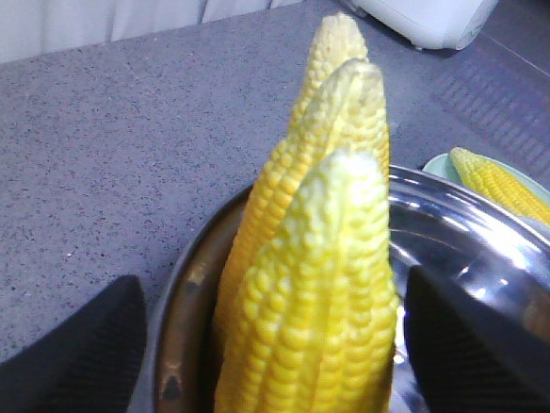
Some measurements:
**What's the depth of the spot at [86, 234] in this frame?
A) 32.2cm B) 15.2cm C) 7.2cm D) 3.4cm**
A

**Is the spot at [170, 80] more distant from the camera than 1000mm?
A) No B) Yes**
A

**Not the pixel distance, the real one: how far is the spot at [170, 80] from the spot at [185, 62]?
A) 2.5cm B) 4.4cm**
B

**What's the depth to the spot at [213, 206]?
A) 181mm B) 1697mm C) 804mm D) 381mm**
D

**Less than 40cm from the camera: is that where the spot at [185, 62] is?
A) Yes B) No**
B

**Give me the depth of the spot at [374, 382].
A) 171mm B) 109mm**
B

